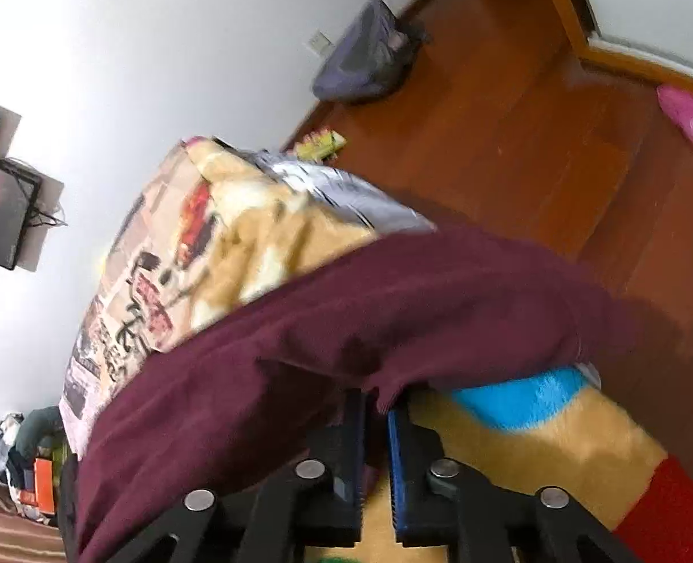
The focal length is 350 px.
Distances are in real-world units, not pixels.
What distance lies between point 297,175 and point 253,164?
0.11m

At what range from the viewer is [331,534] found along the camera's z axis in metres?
0.06

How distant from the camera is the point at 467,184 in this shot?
819 mm

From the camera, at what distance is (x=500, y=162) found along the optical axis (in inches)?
30.44

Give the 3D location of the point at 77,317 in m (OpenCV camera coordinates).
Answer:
(-1.266, 0.128, 1.304)

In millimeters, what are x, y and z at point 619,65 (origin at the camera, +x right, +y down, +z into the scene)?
(661, -577, 564)

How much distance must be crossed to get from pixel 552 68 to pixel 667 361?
0.82 m

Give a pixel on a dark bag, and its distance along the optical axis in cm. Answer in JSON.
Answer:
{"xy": [368, 62], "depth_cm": 105.8}

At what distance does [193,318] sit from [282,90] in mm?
1358

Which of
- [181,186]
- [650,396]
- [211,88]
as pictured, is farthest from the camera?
[211,88]

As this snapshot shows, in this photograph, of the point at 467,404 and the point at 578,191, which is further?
the point at 578,191

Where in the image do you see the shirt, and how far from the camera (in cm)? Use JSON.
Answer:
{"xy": [380, 336], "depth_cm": 12.3}

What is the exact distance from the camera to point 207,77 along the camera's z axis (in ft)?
3.74

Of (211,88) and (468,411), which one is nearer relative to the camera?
(468,411)

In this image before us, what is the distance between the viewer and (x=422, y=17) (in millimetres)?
1259

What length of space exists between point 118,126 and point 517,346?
1.47 meters

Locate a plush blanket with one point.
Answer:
[551, 450]

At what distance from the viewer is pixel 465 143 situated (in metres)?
0.87

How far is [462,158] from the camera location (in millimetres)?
855

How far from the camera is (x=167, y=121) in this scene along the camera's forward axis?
45.53 inches
